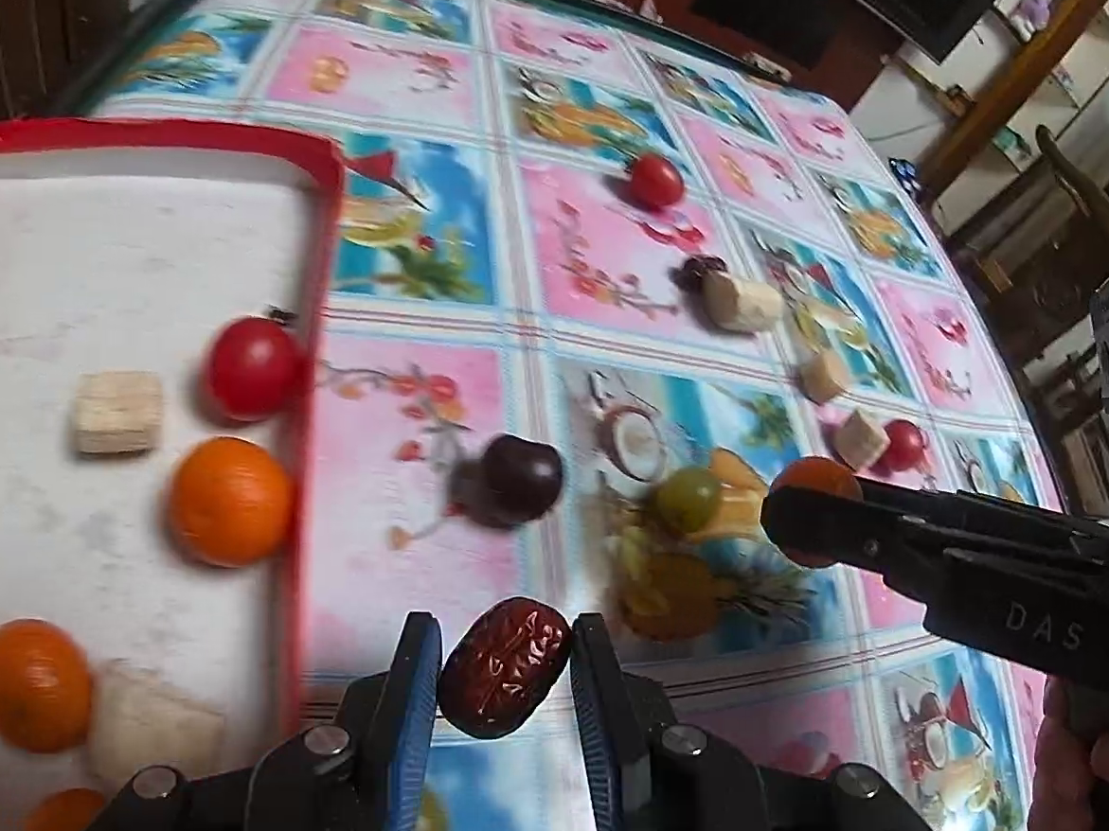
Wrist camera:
Right or left: which direction should I push the cherry tomato located at x=256, y=365 to close its gap with the photo's centre line?
Answer:
right
If the picture were flipped upside down, would the cherry tomato located at x=256, y=365 be above the wrinkled brown date?
Answer:
no
Does nudging the cherry tomato located at x=256, y=365 on its right side, as the camera sees it, move it farther or closer, relative to the wrinkled brown date?
Answer:
farther
